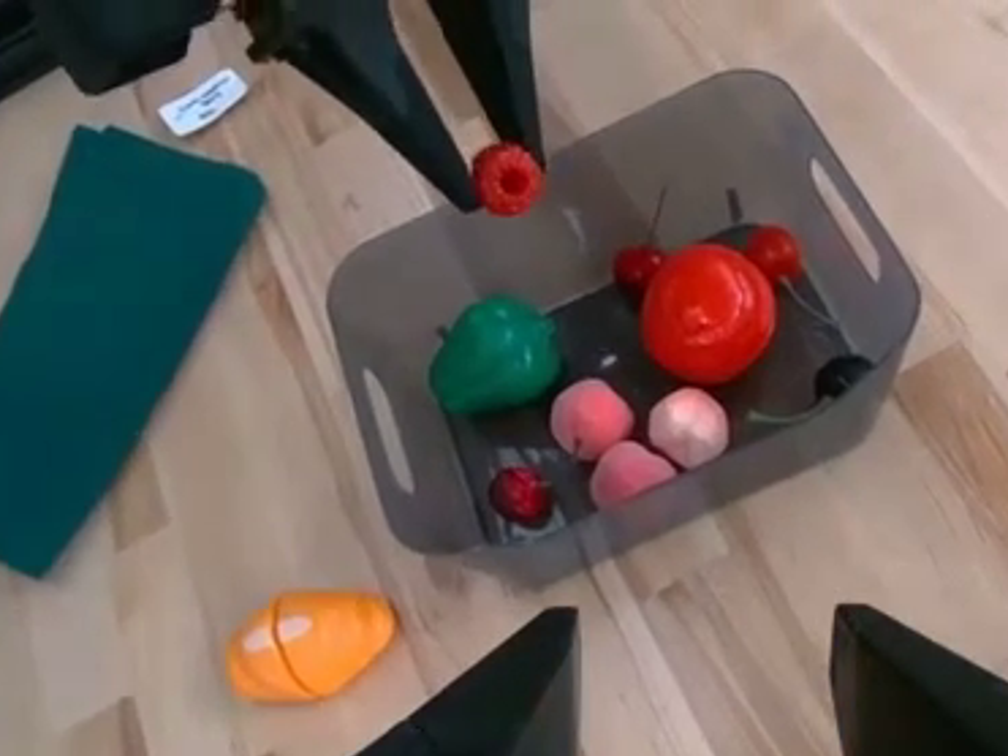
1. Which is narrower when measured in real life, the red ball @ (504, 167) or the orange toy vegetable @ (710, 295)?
red ball
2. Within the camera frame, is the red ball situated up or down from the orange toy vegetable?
up
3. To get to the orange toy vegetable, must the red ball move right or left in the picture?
right
